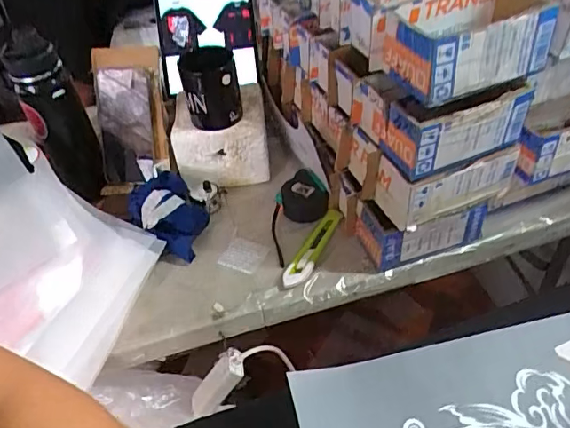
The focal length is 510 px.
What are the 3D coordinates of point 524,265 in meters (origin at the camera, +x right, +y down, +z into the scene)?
(0.415, 0.089, 0.890)

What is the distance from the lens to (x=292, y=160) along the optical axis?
88.7 centimetres

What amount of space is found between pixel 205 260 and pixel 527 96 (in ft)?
1.514

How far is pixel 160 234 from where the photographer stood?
2.420 ft

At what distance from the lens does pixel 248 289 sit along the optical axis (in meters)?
0.687

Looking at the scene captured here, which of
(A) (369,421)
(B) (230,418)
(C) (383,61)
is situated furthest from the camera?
(C) (383,61)

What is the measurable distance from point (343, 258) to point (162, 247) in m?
0.256

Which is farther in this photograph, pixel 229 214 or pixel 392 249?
pixel 229 214

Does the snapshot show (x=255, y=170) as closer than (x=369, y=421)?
No

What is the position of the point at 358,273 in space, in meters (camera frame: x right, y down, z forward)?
(0.100, 0.081, 0.700)

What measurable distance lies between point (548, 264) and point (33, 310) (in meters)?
0.813

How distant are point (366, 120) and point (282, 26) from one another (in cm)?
24.7

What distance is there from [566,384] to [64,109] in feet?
2.403

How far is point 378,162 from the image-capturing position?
0.630 metres

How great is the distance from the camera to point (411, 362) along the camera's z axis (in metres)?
0.439

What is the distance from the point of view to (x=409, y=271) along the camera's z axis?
707 millimetres

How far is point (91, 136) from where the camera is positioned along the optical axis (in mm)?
844

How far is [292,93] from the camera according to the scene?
847 millimetres

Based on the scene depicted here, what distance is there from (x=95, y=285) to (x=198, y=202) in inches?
7.64

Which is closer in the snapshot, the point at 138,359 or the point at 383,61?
the point at 383,61

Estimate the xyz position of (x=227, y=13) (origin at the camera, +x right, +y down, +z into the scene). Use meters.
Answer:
(-0.097, -0.338, 0.866)

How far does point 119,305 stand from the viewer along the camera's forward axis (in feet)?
2.296

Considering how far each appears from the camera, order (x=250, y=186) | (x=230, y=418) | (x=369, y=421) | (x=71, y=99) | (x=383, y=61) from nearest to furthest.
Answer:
(x=369, y=421) < (x=230, y=418) < (x=383, y=61) < (x=71, y=99) < (x=250, y=186)
